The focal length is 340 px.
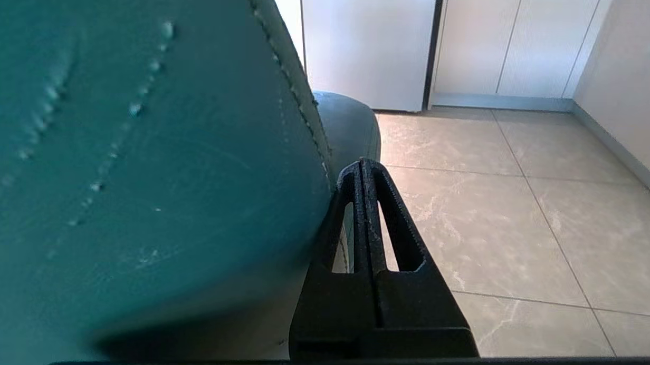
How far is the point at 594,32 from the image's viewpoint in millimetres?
1503

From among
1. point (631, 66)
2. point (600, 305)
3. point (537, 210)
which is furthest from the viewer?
point (631, 66)

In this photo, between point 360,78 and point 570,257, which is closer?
point 570,257

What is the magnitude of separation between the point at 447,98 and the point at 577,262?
1089mm

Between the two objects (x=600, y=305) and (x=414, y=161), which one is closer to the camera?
(x=600, y=305)

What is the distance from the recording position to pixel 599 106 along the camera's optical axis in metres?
1.62

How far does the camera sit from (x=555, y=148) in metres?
1.51

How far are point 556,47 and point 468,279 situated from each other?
1.28m

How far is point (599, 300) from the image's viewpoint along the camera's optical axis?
0.88 m

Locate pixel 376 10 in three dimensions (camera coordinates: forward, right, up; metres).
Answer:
(1.585, 0.242, 0.805)

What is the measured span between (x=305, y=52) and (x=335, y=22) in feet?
0.71

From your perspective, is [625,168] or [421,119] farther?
[421,119]

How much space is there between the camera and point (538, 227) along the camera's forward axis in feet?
3.63

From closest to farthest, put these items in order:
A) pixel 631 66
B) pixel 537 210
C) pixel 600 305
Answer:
pixel 600 305 → pixel 537 210 → pixel 631 66

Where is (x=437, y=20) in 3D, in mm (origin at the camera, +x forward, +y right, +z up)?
(1540, 511, 738)

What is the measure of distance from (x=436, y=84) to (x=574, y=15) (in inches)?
25.47

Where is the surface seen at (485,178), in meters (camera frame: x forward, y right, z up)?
(1.347, 0.642, 0.016)

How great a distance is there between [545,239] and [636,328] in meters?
0.31

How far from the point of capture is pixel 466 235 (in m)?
1.09

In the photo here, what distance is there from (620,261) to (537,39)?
108.1 cm

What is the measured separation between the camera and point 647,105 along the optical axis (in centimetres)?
137.1

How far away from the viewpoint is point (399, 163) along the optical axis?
1471 mm

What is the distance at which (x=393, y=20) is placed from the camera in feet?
5.21
